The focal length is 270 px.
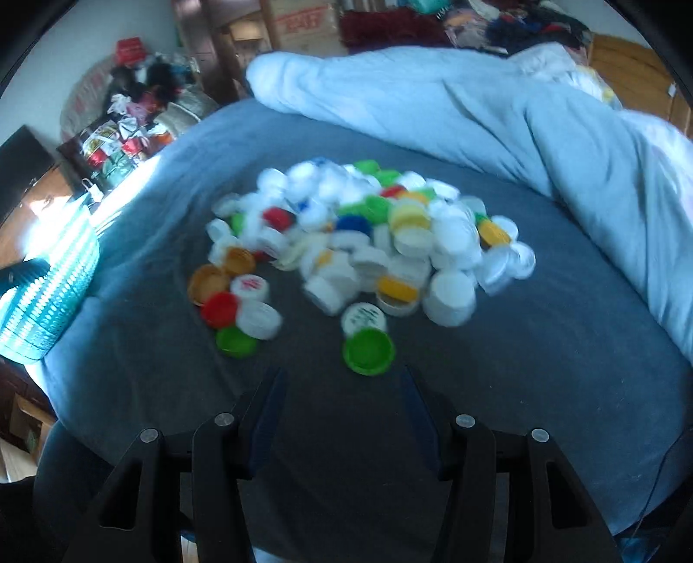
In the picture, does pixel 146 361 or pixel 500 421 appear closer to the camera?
pixel 500 421

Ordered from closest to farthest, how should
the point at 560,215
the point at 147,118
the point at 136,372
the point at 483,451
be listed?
the point at 483,451
the point at 136,372
the point at 560,215
the point at 147,118

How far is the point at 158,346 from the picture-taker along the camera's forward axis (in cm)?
19.6

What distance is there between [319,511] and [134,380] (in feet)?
0.623

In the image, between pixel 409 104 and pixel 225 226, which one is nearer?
pixel 225 226

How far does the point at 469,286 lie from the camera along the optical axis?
0.542 feet

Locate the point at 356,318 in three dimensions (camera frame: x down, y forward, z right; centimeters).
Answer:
(1.3, 17.8, 1.0)

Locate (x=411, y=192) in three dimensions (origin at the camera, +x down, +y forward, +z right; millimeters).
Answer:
(-89, 205, 60)

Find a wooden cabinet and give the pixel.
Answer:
(207, 45)

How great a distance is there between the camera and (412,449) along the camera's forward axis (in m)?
0.132

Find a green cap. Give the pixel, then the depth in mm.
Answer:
(368, 351), 161 mm

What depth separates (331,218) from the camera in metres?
0.233

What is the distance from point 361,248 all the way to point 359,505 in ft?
0.565

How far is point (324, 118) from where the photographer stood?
48.0 centimetres

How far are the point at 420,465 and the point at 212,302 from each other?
0.612 ft

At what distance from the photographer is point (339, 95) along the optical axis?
0.478m

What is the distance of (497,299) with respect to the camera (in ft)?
0.585

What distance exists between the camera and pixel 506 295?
0.178 m
